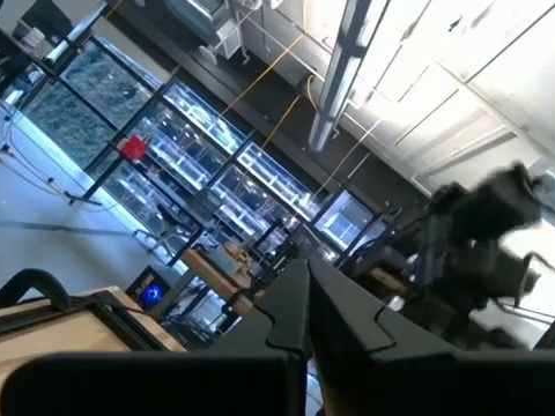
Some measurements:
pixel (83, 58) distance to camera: 16ft.
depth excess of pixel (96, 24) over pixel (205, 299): 6ft.
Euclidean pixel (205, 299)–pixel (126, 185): 7ft.
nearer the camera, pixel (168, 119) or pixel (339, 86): Pixel (339, 86).
